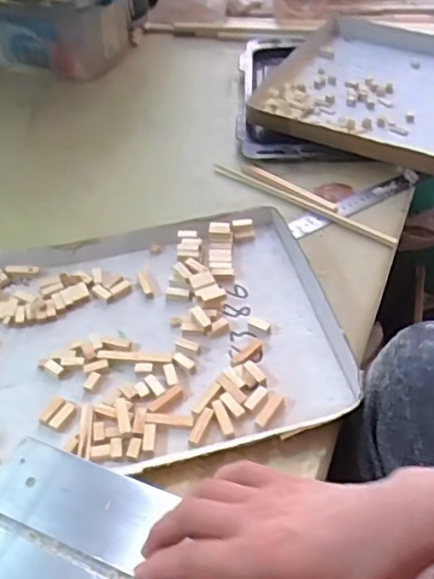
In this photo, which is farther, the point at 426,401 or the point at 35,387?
the point at 35,387

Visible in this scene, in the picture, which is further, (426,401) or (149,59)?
(149,59)

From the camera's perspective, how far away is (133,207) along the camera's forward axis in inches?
32.41

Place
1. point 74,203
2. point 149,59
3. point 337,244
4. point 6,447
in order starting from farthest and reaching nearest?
point 149,59
point 74,203
point 337,244
point 6,447

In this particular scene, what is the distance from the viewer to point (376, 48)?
978 mm

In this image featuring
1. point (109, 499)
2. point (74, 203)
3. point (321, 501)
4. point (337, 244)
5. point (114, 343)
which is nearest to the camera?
point (321, 501)

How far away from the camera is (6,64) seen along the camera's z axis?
1089 mm

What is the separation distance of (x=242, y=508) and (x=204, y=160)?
0.603 metres

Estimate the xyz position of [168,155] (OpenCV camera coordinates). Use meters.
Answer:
(-0.072, -0.198, 0.875)

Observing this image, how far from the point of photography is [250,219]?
0.721 meters

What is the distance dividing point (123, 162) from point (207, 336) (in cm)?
37.1

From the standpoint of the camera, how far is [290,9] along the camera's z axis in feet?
3.796

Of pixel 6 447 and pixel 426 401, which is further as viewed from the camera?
pixel 6 447

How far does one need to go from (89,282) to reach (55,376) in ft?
0.440

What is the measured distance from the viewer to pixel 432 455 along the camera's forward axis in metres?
0.448

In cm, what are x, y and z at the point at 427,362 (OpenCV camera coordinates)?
(16.7, 5.8, 46.4)

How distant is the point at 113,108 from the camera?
986 millimetres

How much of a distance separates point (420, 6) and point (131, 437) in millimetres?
1043

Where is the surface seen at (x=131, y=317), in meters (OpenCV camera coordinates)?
(-0.095, 0.031, 0.649)

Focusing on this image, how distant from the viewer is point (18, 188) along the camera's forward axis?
33.81 inches

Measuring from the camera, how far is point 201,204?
31.82 inches

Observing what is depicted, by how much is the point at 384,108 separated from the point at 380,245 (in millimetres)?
279

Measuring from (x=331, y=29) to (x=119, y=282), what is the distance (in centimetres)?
66.7
